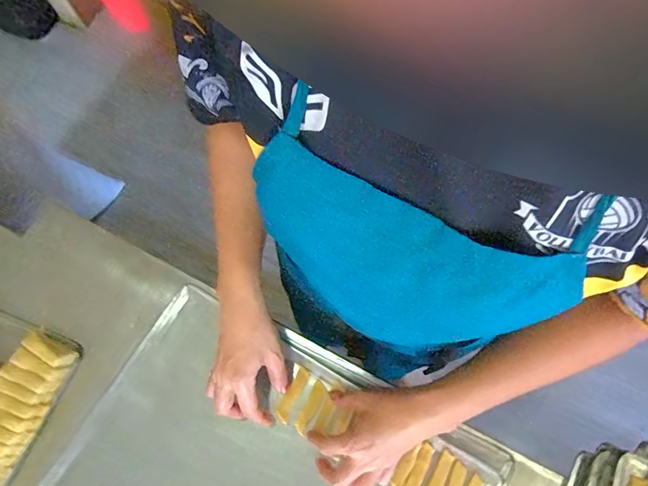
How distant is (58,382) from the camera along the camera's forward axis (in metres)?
0.513

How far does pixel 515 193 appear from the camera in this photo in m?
0.207

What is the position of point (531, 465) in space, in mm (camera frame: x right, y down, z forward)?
(244, 261, 472)

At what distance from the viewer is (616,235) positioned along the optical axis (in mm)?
202

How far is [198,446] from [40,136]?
1210 mm

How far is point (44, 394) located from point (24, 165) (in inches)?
40.92

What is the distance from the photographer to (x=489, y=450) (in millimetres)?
477

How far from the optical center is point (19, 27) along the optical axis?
1.278 metres

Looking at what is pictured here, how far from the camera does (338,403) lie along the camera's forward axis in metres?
0.484

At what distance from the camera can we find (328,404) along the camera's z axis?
0.494 metres

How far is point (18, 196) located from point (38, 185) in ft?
0.271

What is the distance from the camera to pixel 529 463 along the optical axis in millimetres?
473

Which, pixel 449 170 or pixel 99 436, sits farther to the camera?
pixel 99 436

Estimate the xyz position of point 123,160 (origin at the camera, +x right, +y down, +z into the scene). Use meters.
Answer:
(-0.685, -0.275, 1.491)

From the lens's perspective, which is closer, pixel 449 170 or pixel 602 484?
pixel 449 170

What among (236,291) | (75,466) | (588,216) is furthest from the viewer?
(75,466)

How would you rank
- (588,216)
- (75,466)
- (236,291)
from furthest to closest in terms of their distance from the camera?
(75,466)
(236,291)
(588,216)

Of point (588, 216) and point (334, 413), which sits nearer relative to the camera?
point (588, 216)

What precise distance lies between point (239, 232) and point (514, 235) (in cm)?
29.3

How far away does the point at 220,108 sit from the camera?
0.407m

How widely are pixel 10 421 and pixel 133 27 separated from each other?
5.251 ft

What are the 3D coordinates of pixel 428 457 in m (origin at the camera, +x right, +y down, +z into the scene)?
(0.121, 0.249, 0.470)

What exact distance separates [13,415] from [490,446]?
1.805 ft
